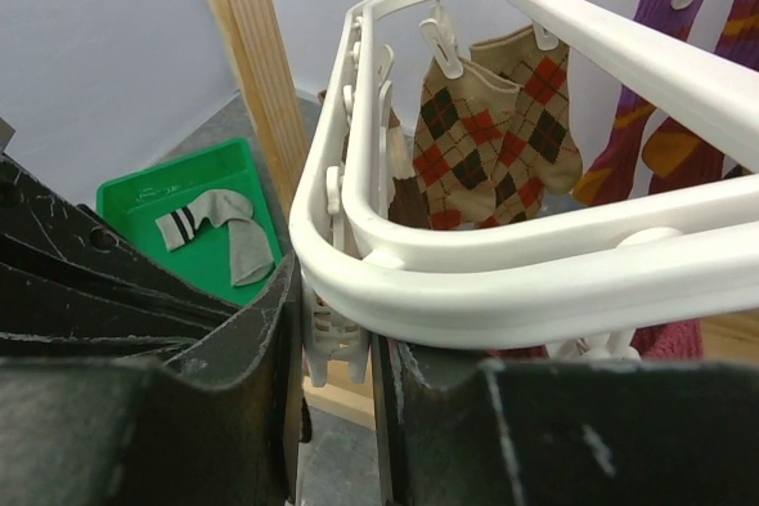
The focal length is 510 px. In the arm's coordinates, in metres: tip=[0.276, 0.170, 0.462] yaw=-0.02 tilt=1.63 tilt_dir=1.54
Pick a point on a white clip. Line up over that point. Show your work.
White clip: pixel (337, 340)
Going straight down, the gripper lands at: (338, 270)
Error right in the picture ~ 0.001 m
Error up in the picture ~ -0.027 m
Picture right, in the arm's axes = (cos(yaw), sin(yaw)) = (cos(-0.02), sin(-0.02)) = (1.000, -0.020)
Picture up, in the arm's axes = (-sin(yaw), cos(yaw)) = (0.020, 1.000)
Move = error right * picture right + error up * picture up = 0.001 * (1.000, -0.020) + (-0.027) * (0.020, 1.000) = (0.000, -0.027) m
Target = tip + move = (0.276, 0.170) + (0.000, -0.027) = (0.276, 0.143) m
Distance to move = sqrt(0.000**2 + (-0.027)**2) = 0.027 m
Lined up already (within 0.02 m)? 0.027 >= 0.02, so no
